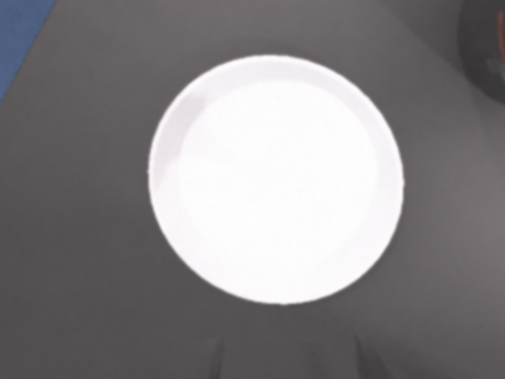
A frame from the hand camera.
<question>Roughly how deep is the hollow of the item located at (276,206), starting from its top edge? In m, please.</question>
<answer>0.017</answer>
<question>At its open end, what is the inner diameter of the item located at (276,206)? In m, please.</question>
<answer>0.130</answer>
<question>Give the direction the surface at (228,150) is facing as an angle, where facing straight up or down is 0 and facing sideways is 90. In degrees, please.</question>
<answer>0</answer>
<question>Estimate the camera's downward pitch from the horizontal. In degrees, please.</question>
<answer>69</answer>
